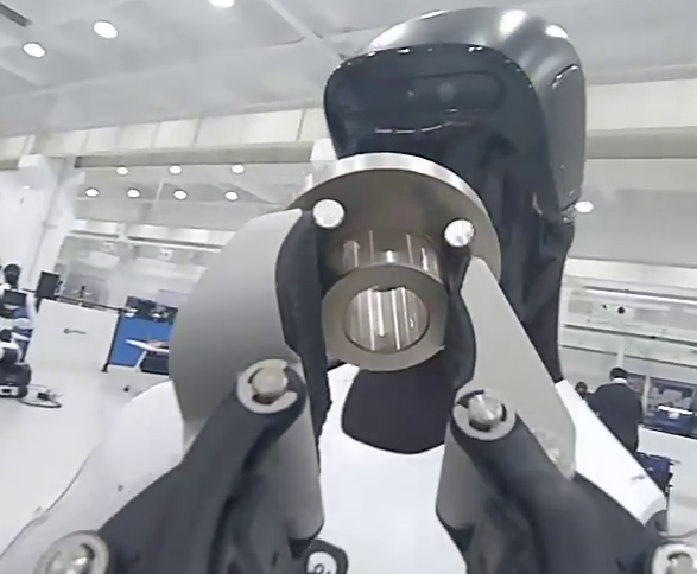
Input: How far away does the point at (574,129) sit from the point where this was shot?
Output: Roughly 1 ft.
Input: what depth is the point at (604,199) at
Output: Roughly 23 ft.
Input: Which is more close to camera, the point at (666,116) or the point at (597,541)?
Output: The point at (597,541).
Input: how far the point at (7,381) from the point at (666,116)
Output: Roughly 23 ft.
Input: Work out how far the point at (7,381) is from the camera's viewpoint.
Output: Roughly 18 ft.
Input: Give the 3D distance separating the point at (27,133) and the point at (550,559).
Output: Roughly 29 ft.
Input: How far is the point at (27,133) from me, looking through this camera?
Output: Roughly 25 ft.
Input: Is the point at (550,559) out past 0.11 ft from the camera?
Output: Yes.
